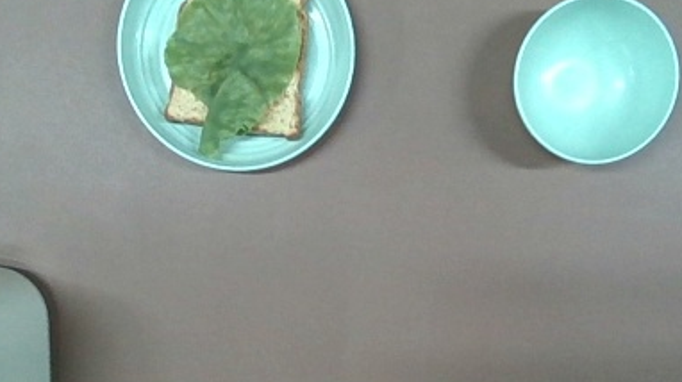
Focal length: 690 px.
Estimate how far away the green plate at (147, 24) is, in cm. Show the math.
Real span ~ 20.0 cm
Opposite edges: (118, 48), (354, 48)
Span in pixels = 354 - 118 = 236 px
Distance from the camera = focal length * real span / span in pixels = 690 * 20.0 / 236 = 58.5 cm
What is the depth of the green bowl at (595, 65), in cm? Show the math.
Real span ~ 13.3 cm
Opposite edges: (515, 78), (679, 78)
Span in pixels = 679 - 515 = 164 px
Distance from the camera = focal length * real span / span in pixels = 690 * 13.3 / 164 = 56.0 cm
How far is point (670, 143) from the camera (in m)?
0.621
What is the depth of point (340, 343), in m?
0.644
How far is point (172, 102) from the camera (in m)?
0.586
